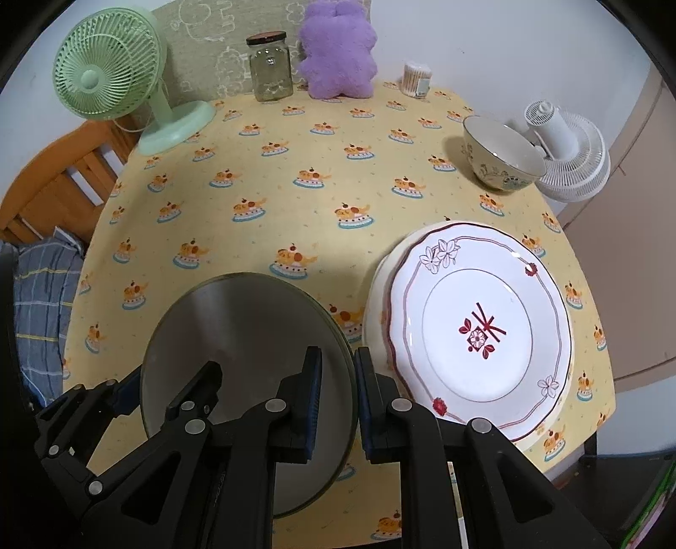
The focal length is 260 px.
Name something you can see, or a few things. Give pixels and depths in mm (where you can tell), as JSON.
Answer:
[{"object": "green fan", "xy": [110, 85]}, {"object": "cotton swab box", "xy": [416, 80], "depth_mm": 367}, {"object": "glass jar", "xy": [271, 68]}, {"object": "purple plush toy", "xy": [338, 51]}, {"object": "floral bowl", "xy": [503, 152], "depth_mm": 281}, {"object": "white fan", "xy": [571, 156]}]

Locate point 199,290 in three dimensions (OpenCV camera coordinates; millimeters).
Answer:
(-82, 1, 141)

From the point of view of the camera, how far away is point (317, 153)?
0.31m

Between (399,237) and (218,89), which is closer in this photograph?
(399,237)

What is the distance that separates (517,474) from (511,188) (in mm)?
325

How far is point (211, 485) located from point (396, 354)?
0.13m

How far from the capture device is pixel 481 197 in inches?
11.22

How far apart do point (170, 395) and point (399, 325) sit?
15.2 cm

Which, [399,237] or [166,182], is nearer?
[399,237]

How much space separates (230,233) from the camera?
257 mm

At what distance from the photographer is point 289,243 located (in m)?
0.25

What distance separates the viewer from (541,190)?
20.28 inches

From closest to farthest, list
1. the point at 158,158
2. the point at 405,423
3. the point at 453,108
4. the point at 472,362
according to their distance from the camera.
1. the point at 405,423
2. the point at 472,362
3. the point at 158,158
4. the point at 453,108

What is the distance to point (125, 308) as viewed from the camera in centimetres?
22.0

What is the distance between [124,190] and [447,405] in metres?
0.50

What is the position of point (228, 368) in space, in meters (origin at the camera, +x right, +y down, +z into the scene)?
(-0.069, 0.051, 0.152)

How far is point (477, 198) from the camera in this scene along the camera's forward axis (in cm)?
28.3

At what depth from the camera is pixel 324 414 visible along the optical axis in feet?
0.36
